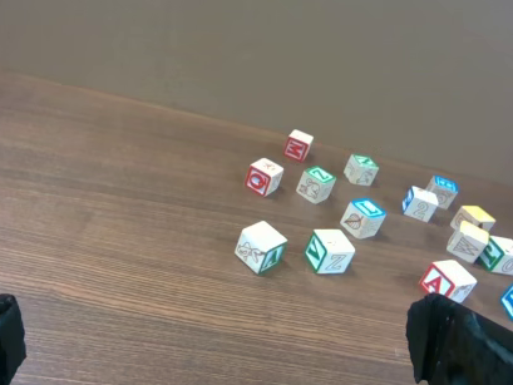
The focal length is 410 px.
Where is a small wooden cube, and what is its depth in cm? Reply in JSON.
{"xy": [262, 241], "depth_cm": 34.9}
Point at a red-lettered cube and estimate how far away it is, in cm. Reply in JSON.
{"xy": [265, 172], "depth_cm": 45.2}
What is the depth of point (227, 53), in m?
0.57
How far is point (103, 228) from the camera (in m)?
0.36
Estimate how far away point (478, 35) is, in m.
0.55
